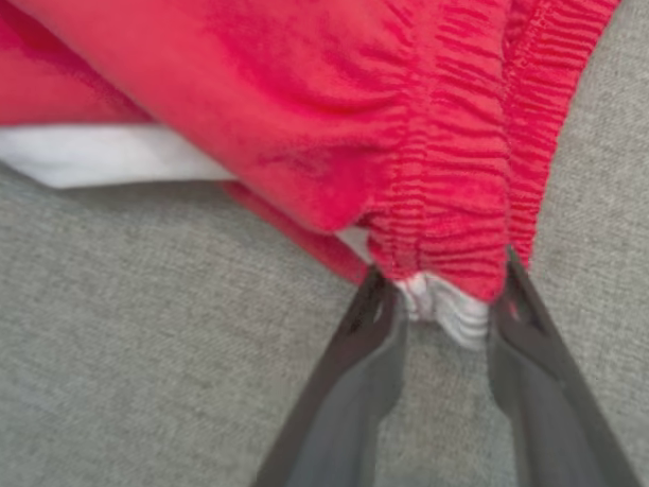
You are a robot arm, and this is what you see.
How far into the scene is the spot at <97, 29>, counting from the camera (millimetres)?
~98 millimetres
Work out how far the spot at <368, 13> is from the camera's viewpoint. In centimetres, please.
~9.4 centimetres
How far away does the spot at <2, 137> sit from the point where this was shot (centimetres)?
~11.6 centimetres
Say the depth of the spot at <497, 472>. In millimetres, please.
~106 millimetres
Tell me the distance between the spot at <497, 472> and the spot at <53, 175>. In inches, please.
~4.3 inches
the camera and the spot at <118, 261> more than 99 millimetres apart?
yes
